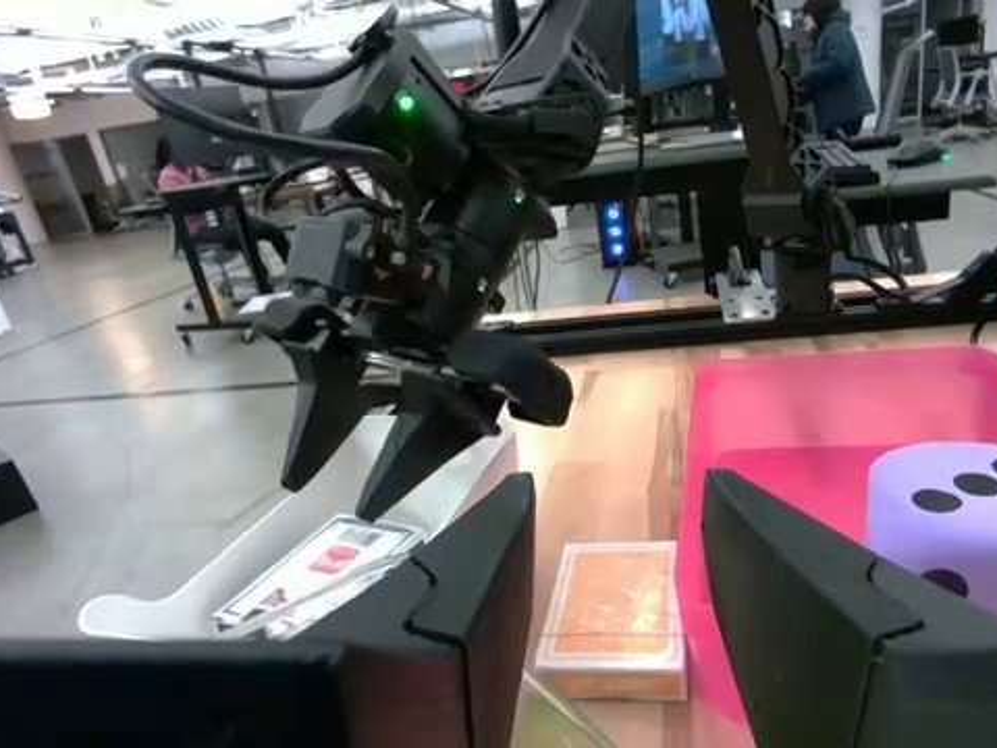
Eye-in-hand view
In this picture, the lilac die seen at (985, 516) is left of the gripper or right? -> right
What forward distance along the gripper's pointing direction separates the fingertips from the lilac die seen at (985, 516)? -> about 0.120 m
